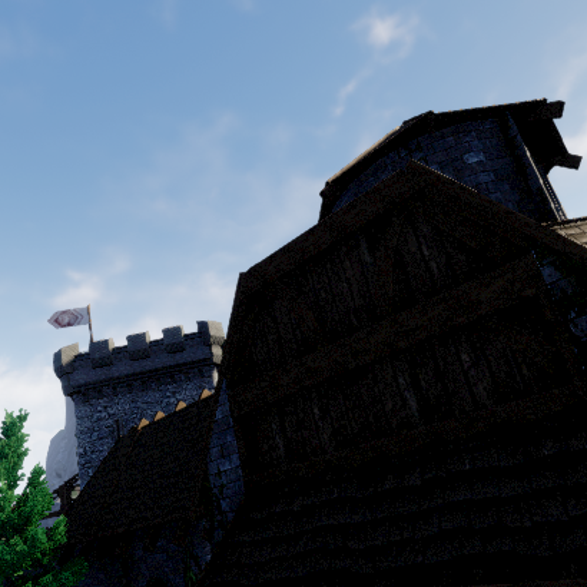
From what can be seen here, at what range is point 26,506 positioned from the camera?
11487mm

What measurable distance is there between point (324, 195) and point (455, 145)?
276cm

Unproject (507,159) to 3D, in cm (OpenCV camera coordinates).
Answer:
(412, -254, 885)

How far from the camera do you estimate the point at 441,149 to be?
29.7 feet

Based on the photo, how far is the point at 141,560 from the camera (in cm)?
1250

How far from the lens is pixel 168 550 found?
38.7 feet

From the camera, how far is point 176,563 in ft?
37.7

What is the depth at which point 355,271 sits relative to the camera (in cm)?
571

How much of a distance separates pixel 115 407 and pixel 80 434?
274 cm

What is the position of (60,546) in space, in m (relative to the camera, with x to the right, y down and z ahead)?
(-7.41, 8.10, 14.36)

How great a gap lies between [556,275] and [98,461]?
32.5 m

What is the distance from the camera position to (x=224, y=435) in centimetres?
666

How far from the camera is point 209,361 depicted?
109ft

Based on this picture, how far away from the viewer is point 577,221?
308 inches

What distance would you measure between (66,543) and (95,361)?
19423 mm

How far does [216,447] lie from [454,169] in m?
6.64

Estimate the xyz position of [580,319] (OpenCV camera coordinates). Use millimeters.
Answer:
(2528, 238, 3927)

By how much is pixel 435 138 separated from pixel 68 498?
36.2 meters
